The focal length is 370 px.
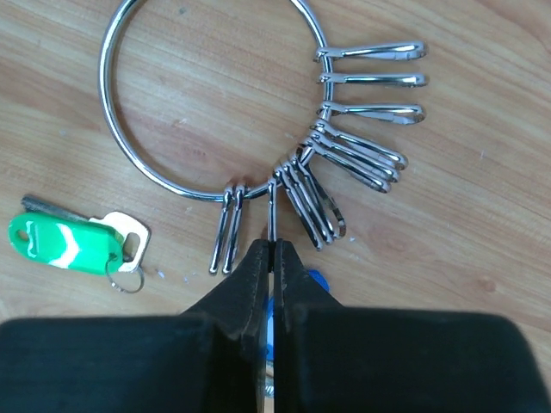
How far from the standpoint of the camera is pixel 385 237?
15.4 cm

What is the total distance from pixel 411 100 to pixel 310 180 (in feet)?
0.16

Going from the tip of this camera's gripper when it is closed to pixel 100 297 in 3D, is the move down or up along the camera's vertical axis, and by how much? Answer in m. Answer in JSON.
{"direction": "down", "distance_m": 0.023}

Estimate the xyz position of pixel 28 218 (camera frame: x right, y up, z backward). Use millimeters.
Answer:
(-100, -5, -147)

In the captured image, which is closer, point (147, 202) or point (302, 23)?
point (302, 23)

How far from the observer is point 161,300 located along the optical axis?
0.16m

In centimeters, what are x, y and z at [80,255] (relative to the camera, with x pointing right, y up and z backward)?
(-8.0, -2.0, -14.9)

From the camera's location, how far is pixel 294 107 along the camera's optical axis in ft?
0.45

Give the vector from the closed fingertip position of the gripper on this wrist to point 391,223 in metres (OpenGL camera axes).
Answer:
(0.055, 0.010, -0.003)

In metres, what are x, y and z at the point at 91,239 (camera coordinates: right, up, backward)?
(-0.074, -0.013, -0.147)

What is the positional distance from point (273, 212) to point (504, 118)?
95 millimetres

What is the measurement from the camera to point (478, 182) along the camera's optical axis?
14.7 centimetres

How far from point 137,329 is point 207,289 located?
0.433 ft

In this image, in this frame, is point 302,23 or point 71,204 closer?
point 302,23

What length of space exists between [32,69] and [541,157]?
0.20 m

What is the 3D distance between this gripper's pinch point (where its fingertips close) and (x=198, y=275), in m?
0.03

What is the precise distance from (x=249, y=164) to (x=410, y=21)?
0.252ft

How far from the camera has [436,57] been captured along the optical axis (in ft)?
0.43

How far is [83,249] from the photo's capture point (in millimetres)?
148

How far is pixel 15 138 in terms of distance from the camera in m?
0.14

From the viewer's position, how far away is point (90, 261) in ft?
0.49

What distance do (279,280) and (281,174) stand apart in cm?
5.4

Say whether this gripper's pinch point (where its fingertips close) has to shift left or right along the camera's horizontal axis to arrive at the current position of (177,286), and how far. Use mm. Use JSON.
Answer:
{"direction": "left", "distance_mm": 35}

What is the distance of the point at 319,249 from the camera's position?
153mm
